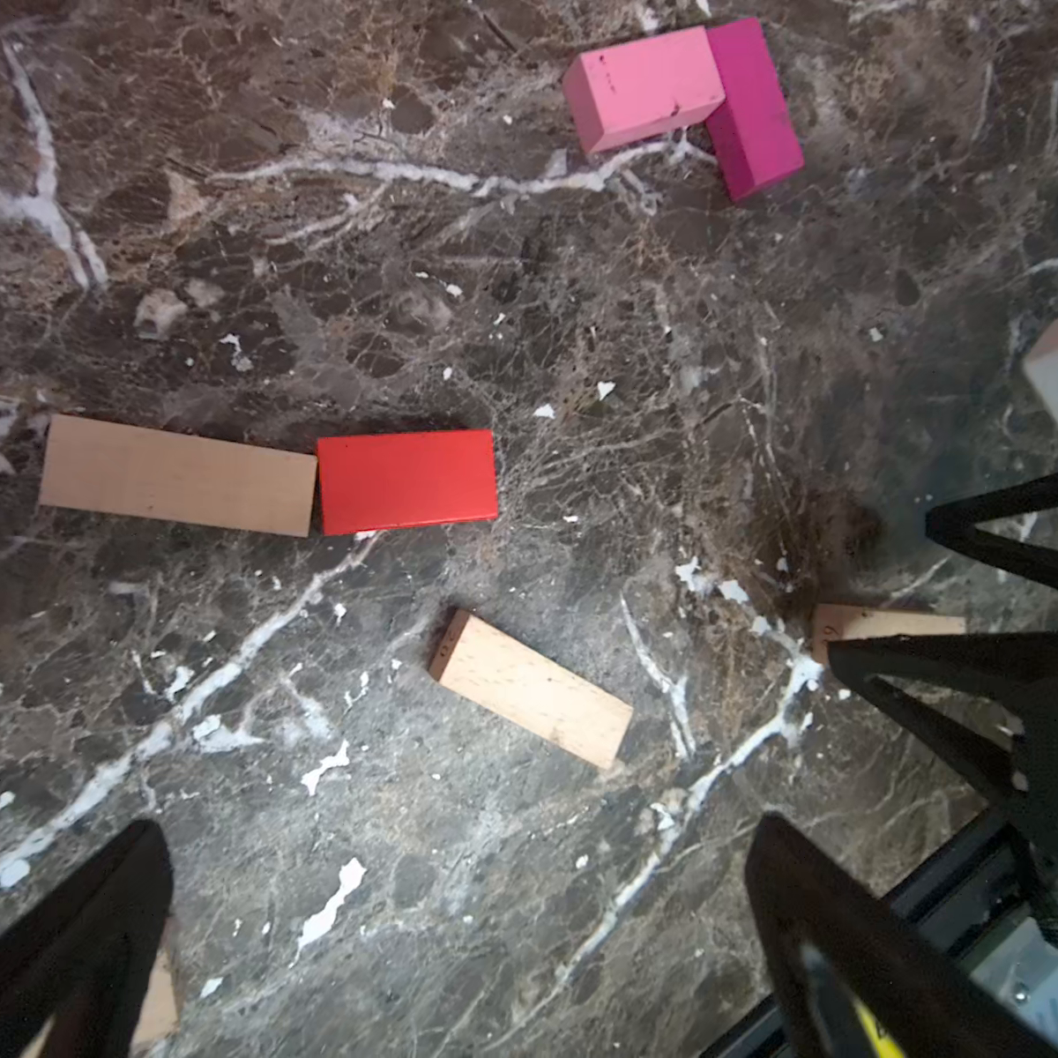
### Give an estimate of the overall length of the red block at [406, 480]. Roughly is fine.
61 mm.

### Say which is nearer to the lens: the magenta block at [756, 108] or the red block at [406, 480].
The red block.

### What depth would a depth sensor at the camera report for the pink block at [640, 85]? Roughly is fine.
227 mm.

